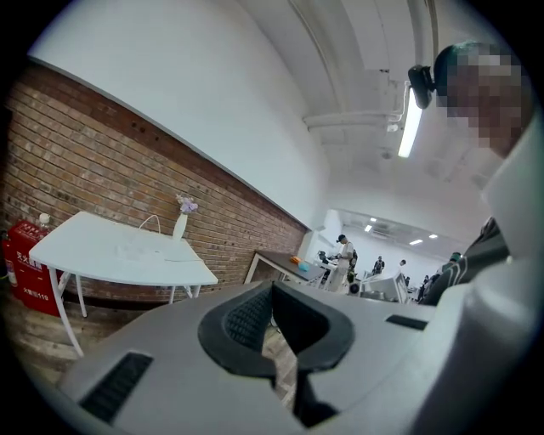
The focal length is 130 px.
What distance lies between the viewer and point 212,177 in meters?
1.05

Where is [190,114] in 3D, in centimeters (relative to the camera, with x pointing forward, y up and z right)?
(64.6, 69.9, -54.9)

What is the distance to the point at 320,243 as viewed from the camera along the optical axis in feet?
15.47

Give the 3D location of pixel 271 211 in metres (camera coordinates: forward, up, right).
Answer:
(1.823, 0.085, -0.004)

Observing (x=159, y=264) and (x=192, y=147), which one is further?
(x=192, y=147)

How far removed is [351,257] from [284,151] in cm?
289.5

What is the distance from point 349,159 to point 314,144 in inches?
44.67

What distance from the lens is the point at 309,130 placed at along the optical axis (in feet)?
6.05

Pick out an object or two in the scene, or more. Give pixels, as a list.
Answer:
- table [111, 254]

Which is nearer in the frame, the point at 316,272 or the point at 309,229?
the point at 316,272

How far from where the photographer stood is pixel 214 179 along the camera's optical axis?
107.0 cm

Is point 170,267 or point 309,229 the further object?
point 309,229

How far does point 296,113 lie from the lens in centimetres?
151.5

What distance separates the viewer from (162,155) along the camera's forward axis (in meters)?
0.70

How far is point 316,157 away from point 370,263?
669.5 centimetres

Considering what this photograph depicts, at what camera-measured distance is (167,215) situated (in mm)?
820

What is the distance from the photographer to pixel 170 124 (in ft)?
1.89

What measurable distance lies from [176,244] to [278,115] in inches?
65.37
